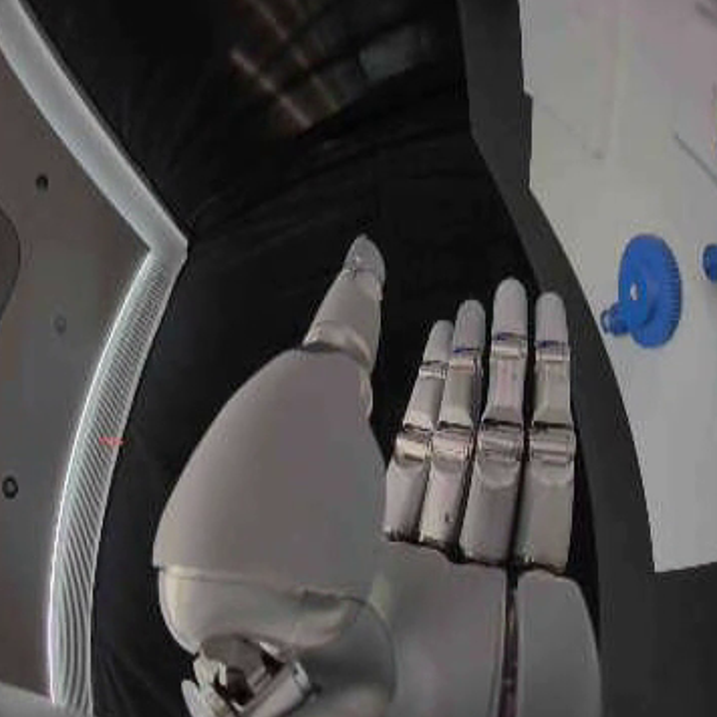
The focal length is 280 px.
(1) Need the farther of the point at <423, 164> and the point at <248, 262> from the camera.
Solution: It's the point at <248, 262>.
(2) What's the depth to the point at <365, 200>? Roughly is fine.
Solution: The camera is 112 cm from the point at <365, 200>.
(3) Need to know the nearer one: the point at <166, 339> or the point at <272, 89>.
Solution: The point at <272, 89> is nearer.
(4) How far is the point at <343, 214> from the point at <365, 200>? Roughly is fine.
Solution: Straight line: 11 cm.
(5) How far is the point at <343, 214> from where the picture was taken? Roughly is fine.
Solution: It's 113 cm away.
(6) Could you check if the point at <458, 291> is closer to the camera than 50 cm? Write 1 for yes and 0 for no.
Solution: 0
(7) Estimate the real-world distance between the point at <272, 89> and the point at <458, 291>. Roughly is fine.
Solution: Close to 111 cm.
